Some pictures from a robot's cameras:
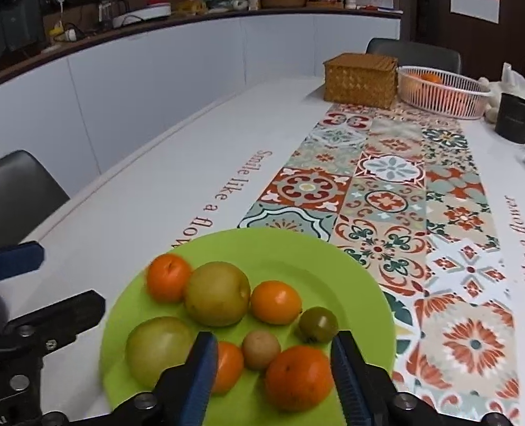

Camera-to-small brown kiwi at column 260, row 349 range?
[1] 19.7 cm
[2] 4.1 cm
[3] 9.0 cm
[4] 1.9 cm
1

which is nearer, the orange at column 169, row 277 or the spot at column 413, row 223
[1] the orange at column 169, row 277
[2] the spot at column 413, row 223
1

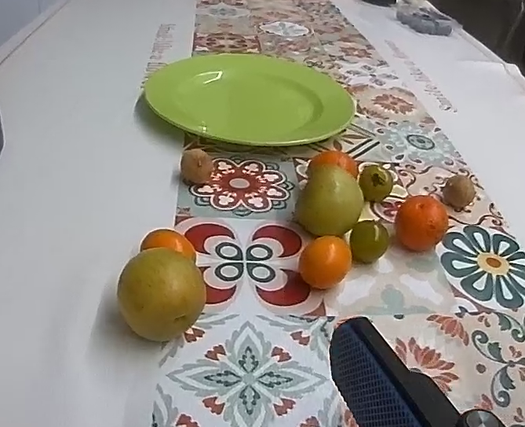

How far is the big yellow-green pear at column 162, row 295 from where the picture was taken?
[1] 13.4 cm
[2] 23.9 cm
2

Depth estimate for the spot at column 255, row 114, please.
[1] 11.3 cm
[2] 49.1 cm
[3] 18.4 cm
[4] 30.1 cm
2

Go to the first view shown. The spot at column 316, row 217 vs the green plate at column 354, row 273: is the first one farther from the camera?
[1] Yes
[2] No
1

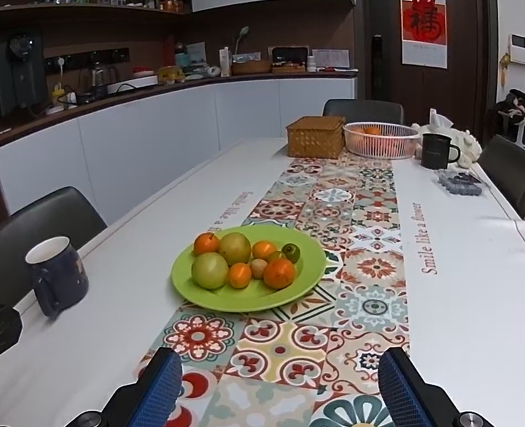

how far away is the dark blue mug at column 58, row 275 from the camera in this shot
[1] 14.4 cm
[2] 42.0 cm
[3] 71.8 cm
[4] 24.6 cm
2

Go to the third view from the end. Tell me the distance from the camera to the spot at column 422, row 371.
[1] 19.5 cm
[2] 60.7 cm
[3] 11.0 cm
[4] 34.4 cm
1

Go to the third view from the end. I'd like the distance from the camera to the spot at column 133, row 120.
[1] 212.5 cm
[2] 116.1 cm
2

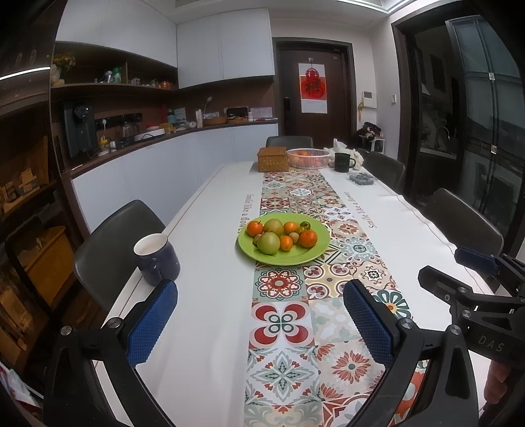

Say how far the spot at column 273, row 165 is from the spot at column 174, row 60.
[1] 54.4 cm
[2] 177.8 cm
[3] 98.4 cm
2

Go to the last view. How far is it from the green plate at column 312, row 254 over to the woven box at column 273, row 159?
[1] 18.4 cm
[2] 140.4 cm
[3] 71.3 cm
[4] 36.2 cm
3

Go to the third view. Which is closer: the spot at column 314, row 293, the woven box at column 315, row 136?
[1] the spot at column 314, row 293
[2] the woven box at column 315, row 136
1

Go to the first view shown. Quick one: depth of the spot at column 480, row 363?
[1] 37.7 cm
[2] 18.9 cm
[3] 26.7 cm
2

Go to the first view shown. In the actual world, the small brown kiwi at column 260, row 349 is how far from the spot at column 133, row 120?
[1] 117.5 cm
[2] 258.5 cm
1

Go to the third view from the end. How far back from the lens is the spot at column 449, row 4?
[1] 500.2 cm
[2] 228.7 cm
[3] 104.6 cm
3

